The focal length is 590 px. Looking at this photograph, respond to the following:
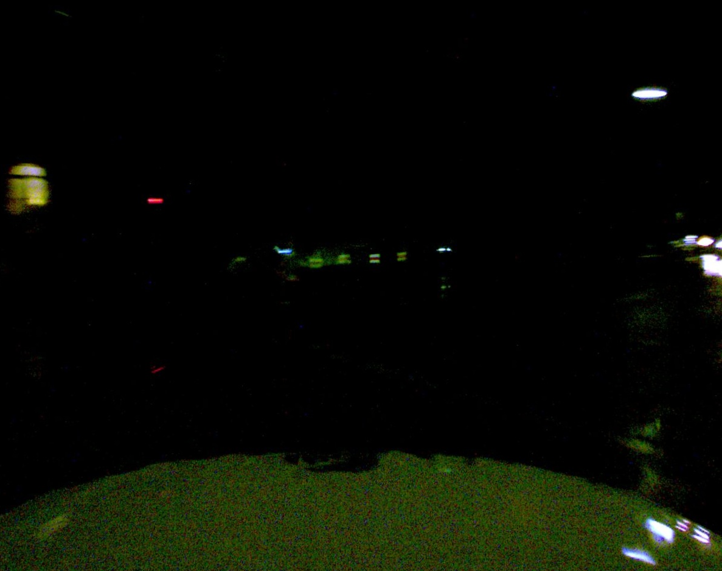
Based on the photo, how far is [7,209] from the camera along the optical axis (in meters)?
22.0

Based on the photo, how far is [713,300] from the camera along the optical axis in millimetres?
12487

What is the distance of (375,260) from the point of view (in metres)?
23.6

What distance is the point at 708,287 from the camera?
15313 mm
